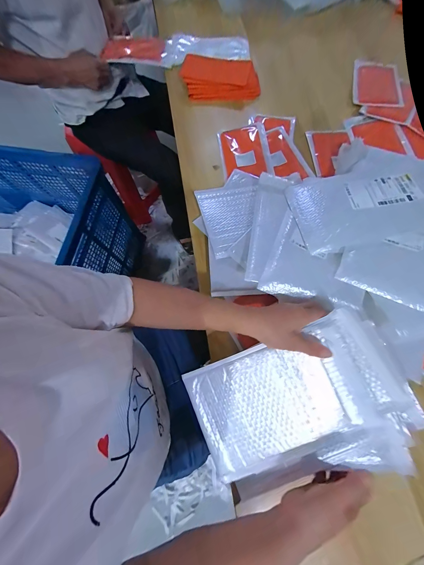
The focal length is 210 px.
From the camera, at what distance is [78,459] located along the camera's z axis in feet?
0.642

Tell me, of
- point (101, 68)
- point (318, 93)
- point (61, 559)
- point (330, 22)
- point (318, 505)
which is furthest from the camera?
point (318, 93)

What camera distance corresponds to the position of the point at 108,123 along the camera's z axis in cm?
79.6

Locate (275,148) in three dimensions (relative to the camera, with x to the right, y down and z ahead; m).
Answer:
(0.166, -0.352, 0.548)

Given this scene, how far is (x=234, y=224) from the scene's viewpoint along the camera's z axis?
1.485 ft

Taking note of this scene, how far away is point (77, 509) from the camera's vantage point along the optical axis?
0.180 meters

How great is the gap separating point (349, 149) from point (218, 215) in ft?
1.188

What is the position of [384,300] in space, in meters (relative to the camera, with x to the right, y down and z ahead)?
(0.293, 0.030, 0.353)

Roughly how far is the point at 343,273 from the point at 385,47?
1.155 metres

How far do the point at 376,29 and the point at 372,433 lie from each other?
1.353 meters

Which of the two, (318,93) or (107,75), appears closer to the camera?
(107,75)

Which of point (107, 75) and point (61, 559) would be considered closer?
point (61, 559)

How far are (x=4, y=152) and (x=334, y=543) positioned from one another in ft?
4.268

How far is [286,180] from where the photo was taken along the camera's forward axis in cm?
46.6

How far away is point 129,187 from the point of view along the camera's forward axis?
108.2cm

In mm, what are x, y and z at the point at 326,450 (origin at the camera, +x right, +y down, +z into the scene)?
(177, 260, 323)

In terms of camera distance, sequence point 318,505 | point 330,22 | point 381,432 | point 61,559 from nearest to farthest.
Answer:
point 61,559
point 318,505
point 381,432
point 330,22

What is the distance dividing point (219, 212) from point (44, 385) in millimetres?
408

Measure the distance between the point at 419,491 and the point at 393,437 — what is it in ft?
1.188

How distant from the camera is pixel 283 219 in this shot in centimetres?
42.9

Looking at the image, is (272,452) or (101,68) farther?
(101,68)

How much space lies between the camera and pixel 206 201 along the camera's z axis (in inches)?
18.55

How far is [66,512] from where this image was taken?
172 millimetres
